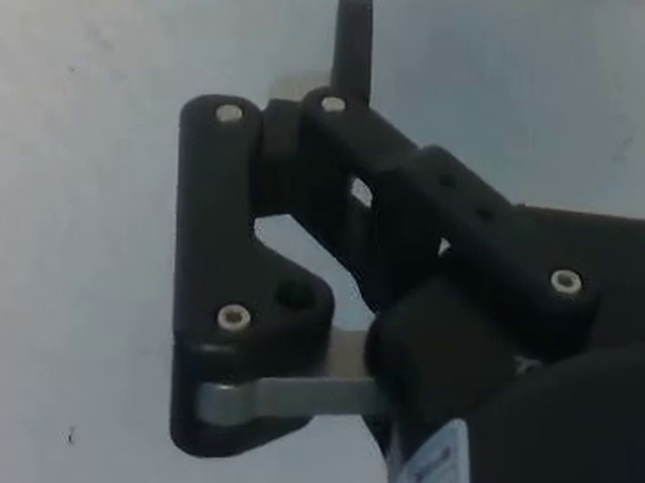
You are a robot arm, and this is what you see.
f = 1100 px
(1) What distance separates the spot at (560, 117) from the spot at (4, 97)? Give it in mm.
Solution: 198
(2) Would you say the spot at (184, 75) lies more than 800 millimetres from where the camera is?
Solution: no
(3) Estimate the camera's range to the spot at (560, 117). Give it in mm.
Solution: 398
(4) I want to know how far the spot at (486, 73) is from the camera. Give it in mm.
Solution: 385
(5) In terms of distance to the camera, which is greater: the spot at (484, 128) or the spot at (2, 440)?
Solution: spot at (2, 440)
